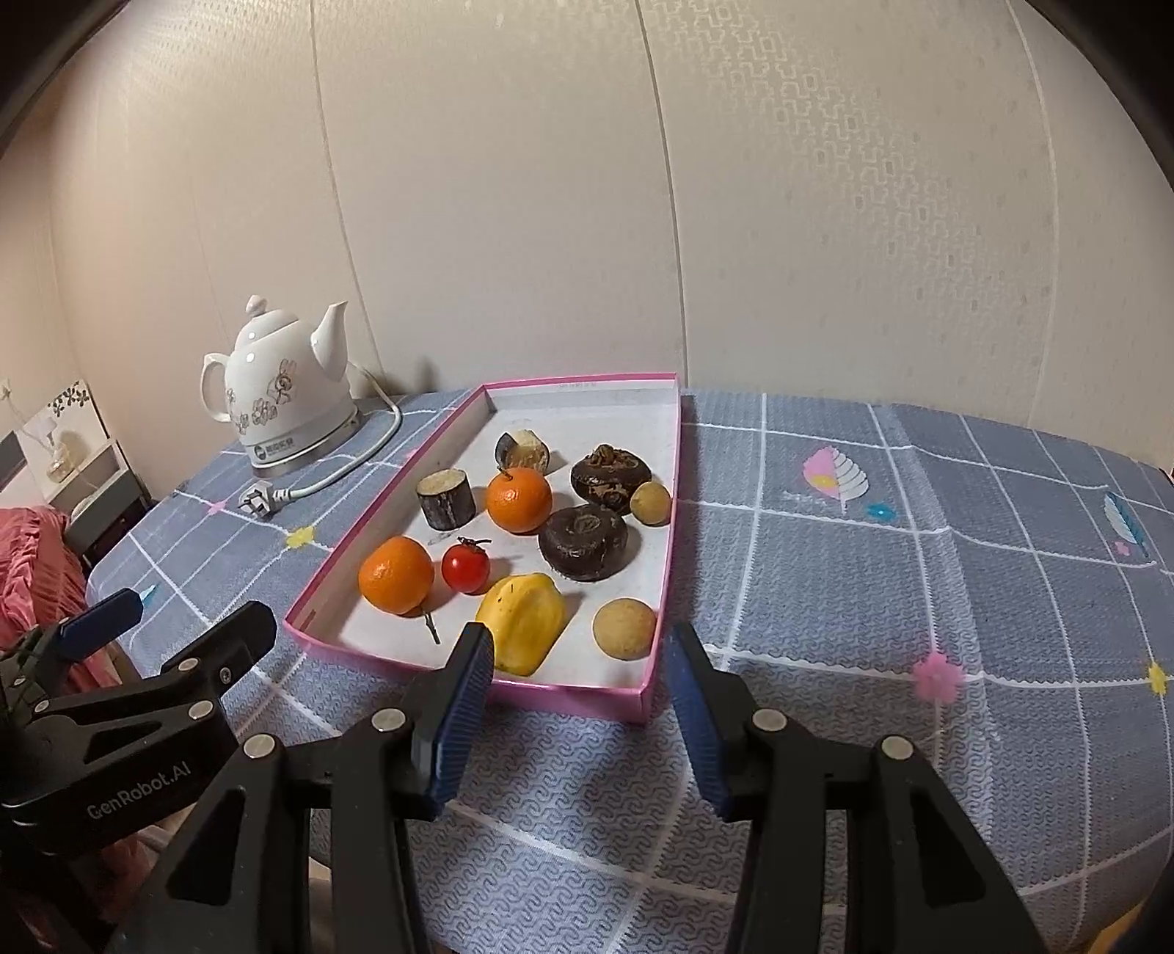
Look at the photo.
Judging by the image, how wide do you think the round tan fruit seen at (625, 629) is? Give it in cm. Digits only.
2.6
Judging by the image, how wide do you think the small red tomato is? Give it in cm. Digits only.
2.7
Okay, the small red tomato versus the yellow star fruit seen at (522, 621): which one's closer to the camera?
yellow star fruit
